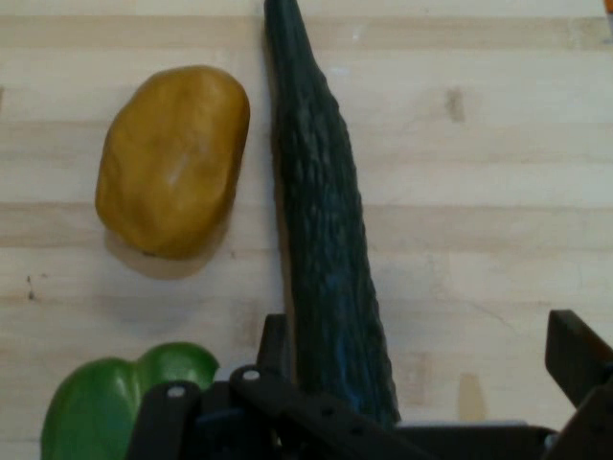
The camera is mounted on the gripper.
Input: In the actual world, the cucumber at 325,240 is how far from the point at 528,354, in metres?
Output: The actual distance between the cucumber at 325,240 and the point at 528,354 is close to 0.106 meters.
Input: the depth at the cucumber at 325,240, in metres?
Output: The depth of the cucumber at 325,240 is 0.244 meters.
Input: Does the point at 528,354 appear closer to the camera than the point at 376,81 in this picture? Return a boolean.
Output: true
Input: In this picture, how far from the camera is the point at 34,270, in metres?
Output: The estimated depth of the point at 34,270 from the camera is 0.278 meters.
